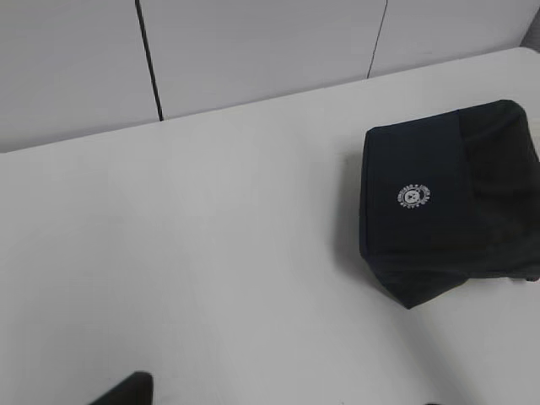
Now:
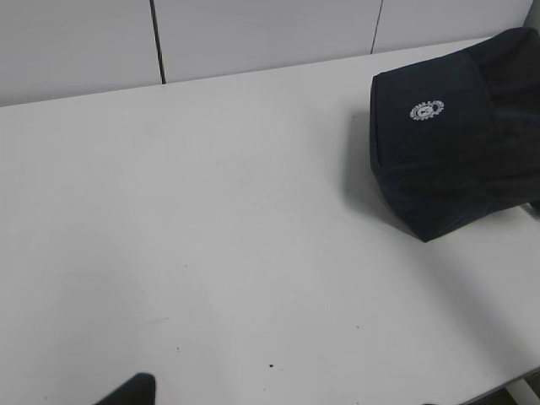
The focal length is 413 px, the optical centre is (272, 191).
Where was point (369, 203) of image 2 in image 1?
[355, 267]
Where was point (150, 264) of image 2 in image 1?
[166, 330]
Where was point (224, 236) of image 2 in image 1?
[228, 302]
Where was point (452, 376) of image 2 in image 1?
out of view
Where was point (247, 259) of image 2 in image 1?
[248, 325]
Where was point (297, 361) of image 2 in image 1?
out of view
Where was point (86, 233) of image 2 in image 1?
[110, 300]
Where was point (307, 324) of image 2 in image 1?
[297, 388]
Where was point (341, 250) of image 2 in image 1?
[328, 316]
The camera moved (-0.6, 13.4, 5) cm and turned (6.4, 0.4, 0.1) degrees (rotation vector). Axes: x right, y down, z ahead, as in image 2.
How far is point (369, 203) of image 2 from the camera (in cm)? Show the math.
Same point in image 1: (355, 267)
Lens distortion: small
Without the rotation = (355, 267) rotated by (-6.4, -0.4, -0.1) degrees = (354, 316)
Parallax in y = 316 - 203 = 113 px
Pixels from centre = 316 - 191 = 125 px
Depth = (focal length * move down - pixels from centre * move ahead) / parallax = (413 * 13.4 - 125 * 5) / 113 = (5534.2 - 625) / 113 = 4909.2 / 113 = 43.4 cm
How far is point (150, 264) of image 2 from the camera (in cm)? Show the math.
Same point in image 1: (166, 330)
Lens distortion: small
Without the rotation = (166, 330) rotated by (-6.4, -0.4, -0.1) degrees = (158, 384)
Parallax in y = 384 - 264 = 120 px
Pixels from centre = 384 - 191 = 193 px
Depth = (focal length * move down - pixels from centre * move ahead) / parallax = (413 * 13.4 - 193 * 5) / 120 = (5534.2 - 965) / 120 = 4569.2 / 120 = 38.1 cm
